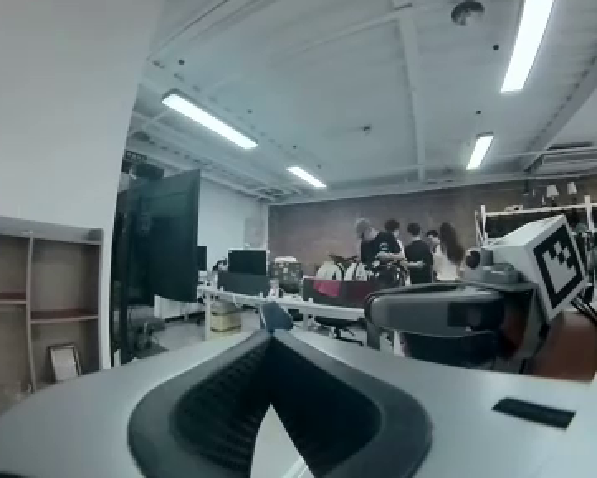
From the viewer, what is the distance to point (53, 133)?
2.116 feet

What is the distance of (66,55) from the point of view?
0.614m

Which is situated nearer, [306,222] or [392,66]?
[392,66]

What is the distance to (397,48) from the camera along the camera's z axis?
173.1cm

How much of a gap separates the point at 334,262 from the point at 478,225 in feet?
10.896

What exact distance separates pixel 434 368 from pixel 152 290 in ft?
5.192

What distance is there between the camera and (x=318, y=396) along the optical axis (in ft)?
0.261

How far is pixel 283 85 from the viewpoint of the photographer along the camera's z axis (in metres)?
2.233

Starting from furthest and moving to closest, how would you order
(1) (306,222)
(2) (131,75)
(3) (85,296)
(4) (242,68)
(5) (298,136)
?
(1) (306,222) → (5) (298,136) → (4) (242,68) → (2) (131,75) → (3) (85,296)

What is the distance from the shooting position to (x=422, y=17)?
4.503 ft

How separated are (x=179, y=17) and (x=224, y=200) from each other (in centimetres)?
346.3

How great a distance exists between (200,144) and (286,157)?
1431 millimetres

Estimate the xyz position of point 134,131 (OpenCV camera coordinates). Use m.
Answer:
(-1.956, -1.267, 2.410)

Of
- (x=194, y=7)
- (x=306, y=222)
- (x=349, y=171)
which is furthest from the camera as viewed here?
(x=306, y=222)

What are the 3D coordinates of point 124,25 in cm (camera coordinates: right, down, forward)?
(-89.6, -111.6, 82.6)

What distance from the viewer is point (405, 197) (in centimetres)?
482.3

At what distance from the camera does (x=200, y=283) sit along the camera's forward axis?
353.7cm

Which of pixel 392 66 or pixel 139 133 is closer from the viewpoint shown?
pixel 392 66

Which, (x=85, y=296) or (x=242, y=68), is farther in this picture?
(x=242, y=68)

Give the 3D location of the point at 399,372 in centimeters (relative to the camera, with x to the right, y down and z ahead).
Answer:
(3.1, 4.1, 7.2)

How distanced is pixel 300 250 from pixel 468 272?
507.7 cm

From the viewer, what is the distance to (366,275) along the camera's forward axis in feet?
7.913

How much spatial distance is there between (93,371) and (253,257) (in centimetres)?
230.5
